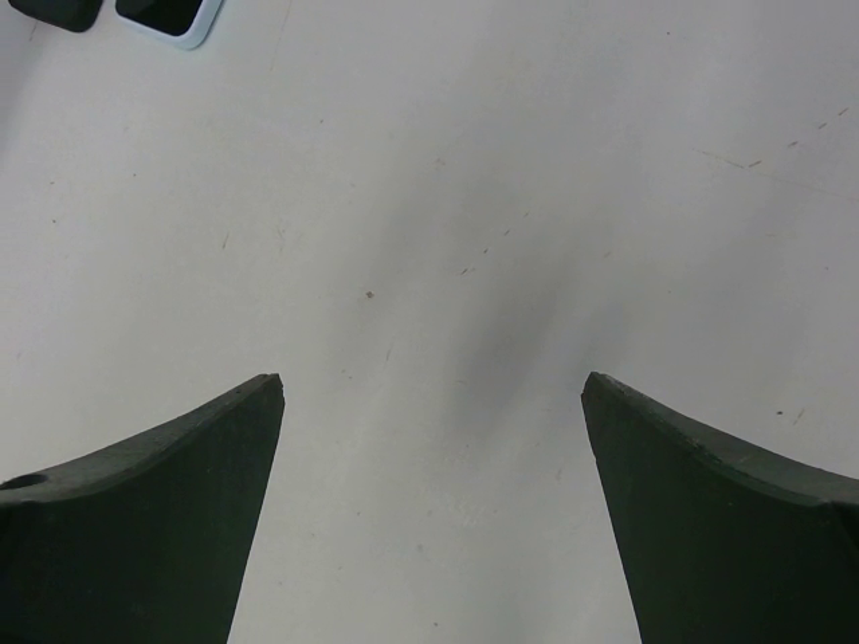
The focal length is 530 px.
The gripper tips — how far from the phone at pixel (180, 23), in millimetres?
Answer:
333 millimetres away.
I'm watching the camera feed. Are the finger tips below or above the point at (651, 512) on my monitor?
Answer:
The finger tips appear above the point at (651, 512) in the image.
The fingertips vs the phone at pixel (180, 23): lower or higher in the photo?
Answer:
In the photo, the fingertips appear lower than the phone at pixel (180, 23).
